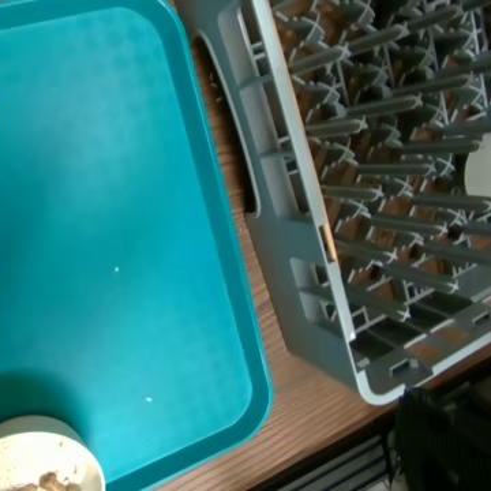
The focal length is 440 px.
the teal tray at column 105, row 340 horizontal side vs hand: left
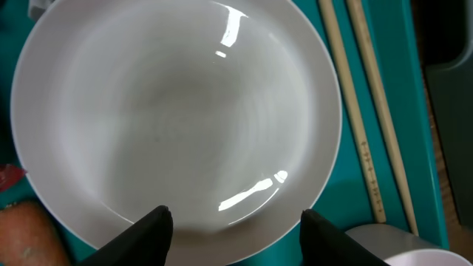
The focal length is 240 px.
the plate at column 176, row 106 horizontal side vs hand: left
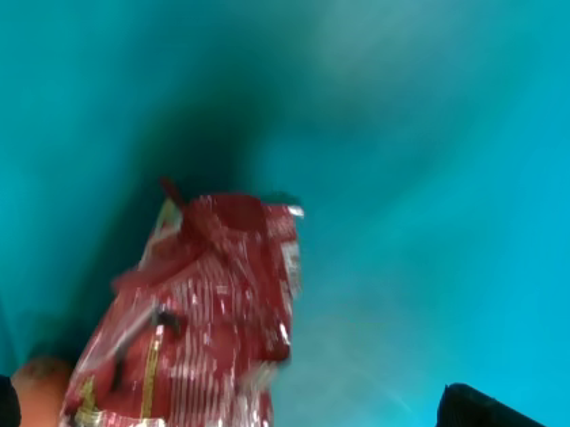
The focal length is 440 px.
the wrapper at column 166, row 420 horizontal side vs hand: left
